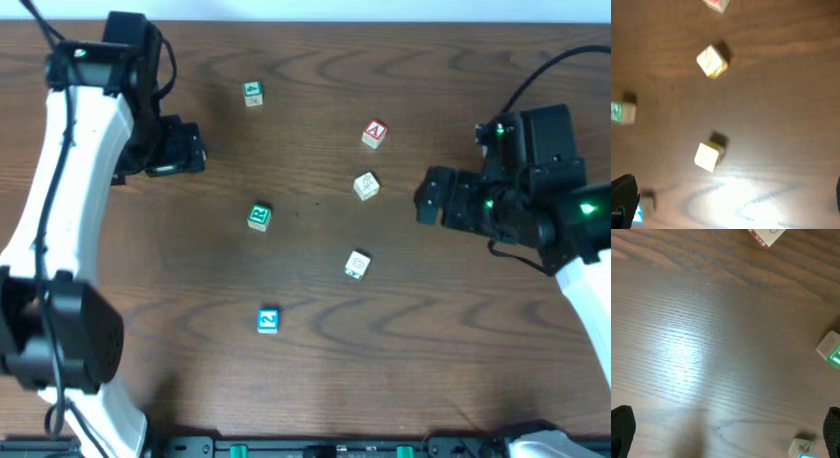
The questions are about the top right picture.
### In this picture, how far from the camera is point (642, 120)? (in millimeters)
~368 mm

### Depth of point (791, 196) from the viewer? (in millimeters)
~292 mm

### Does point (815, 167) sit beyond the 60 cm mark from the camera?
No

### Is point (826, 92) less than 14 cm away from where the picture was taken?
No

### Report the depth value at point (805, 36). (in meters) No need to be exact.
~0.28 m

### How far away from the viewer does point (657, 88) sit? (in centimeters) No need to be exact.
~36 cm

